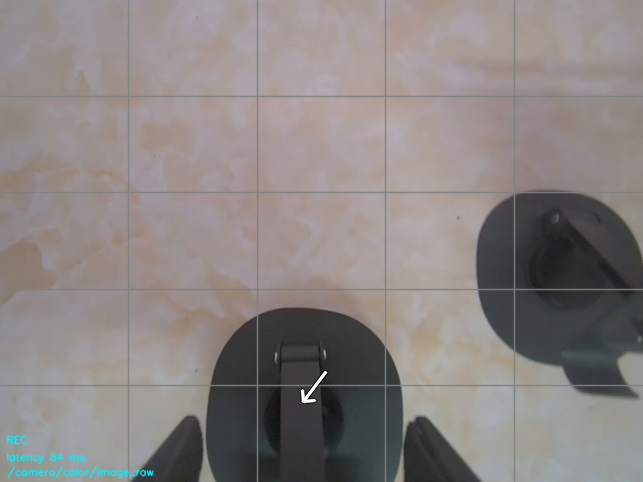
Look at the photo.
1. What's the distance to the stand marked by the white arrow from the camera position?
120 mm
